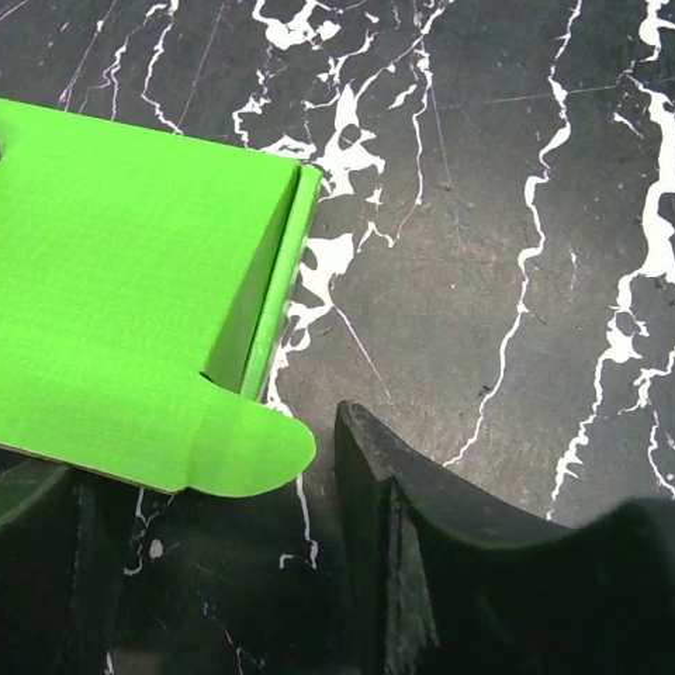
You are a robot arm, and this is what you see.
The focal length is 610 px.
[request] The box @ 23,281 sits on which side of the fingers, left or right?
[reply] Left for the box @ 23,281.
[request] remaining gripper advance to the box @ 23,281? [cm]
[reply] About 1.2 cm along the axis.
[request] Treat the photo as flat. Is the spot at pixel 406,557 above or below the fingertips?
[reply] In the photo, the spot at pixel 406,557 is below the fingertips.
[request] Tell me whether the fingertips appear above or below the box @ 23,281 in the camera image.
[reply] In the camera image, the fingertips are below the box @ 23,281.
